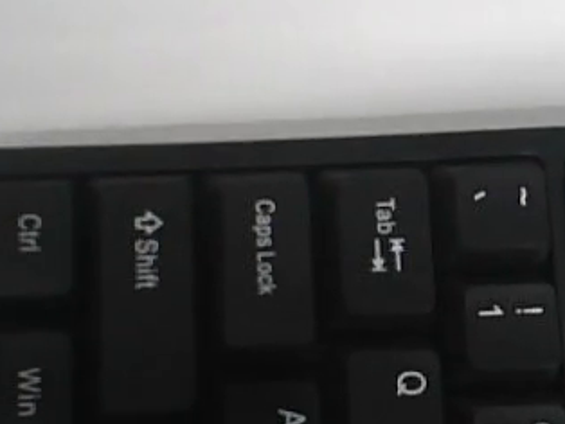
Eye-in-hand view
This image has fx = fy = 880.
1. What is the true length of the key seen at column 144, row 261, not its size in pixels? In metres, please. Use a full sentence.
Measured along its longest side, the key seen at column 144, row 261 is about 0.037m.
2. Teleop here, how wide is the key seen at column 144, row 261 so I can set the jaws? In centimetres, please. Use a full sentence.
A gripper closing on the key seen at column 144, row 261 needs an opening of about 1.5cm.
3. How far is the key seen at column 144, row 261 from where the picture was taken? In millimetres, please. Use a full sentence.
The distance between the lens and the key seen at column 144, row 261 is 137mm.
